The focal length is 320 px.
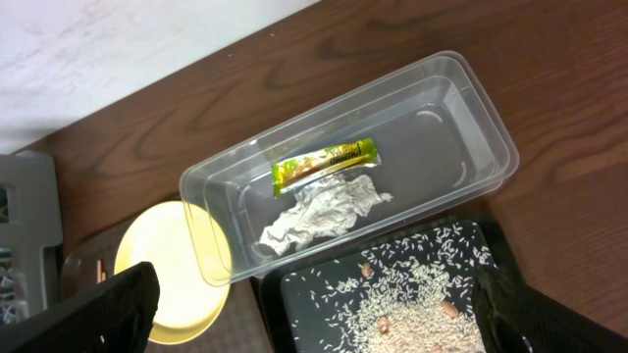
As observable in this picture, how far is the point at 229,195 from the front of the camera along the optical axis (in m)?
0.427

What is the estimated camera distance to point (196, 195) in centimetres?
36.2

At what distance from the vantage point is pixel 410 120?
39.2 centimetres

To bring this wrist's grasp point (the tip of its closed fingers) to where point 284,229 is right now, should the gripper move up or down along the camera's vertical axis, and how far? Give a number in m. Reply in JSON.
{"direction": "down", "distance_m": 0.032}

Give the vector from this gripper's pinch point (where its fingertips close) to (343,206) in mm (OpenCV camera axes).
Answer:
(39, 2, 281)

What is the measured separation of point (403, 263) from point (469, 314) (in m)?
0.084

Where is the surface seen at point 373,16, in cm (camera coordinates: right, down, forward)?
(8.6, -21.9, 43.7)

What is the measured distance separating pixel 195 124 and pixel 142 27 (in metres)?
0.143

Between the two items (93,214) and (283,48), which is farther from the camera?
(93,214)

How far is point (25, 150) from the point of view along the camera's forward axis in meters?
0.581

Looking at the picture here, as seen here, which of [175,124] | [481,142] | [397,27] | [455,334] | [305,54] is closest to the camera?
[481,142]

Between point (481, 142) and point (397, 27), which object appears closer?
point (481, 142)

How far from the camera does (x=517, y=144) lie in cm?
36.0

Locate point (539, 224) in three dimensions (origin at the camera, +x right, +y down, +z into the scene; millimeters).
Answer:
(245, 53, 340)

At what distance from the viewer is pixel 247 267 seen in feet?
1.340

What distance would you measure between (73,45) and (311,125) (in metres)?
0.332

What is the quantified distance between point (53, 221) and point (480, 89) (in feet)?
2.081

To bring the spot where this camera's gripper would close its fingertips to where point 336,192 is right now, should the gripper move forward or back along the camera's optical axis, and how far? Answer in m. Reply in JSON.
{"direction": "forward", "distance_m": 0.289}

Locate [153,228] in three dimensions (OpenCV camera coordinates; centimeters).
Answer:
(-22.9, 7.8, 46.0)

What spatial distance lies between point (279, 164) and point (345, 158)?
0.085 m

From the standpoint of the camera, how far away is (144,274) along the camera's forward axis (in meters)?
0.088

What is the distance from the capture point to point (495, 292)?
0.267 ft

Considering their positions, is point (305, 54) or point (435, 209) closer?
point (435, 209)

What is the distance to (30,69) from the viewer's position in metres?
0.427

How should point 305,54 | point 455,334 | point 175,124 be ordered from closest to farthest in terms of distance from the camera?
point 455,334
point 305,54
point 175,124

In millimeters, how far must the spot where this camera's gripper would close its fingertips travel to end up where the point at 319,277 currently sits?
310

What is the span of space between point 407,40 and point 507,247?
279 mm
